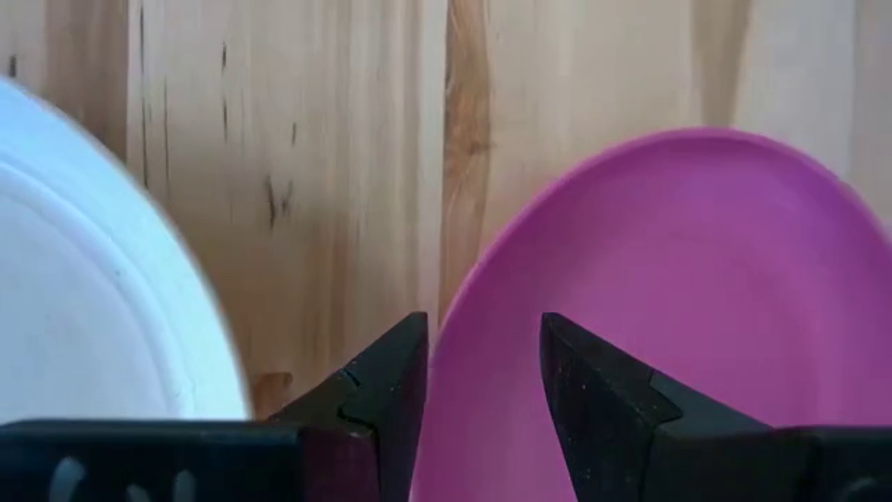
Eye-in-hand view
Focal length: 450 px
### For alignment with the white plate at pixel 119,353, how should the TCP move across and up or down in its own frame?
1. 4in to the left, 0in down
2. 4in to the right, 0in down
1. 4in to the left, 0in down

